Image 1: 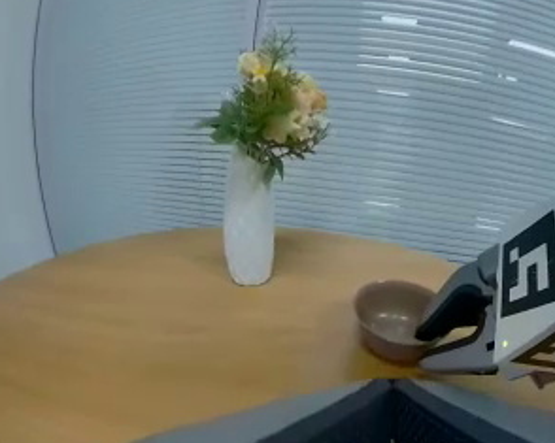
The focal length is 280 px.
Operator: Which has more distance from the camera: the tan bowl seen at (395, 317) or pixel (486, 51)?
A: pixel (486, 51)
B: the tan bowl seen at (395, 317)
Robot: A
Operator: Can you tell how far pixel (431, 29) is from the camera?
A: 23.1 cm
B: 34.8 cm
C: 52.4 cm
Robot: C
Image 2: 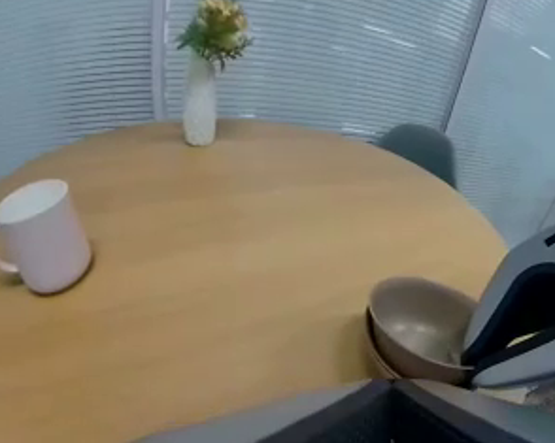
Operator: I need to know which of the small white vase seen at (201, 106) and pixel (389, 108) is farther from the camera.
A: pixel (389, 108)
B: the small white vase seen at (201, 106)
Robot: A
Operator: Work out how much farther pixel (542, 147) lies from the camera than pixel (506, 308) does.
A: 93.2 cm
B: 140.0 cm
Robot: A
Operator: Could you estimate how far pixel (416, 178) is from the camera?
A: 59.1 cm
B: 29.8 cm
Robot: A
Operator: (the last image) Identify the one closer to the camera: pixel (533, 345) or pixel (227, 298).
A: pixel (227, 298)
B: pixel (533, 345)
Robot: B
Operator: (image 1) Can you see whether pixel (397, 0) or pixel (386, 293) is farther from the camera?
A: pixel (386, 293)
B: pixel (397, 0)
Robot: B
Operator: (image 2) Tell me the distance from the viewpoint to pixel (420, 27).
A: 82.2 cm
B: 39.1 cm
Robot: A
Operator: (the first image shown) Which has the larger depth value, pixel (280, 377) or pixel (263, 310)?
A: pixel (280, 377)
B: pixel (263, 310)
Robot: B
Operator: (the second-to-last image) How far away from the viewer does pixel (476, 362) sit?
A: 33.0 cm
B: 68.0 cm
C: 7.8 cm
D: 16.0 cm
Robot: D
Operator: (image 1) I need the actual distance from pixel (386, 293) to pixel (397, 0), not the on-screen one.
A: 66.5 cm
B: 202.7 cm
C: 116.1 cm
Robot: A
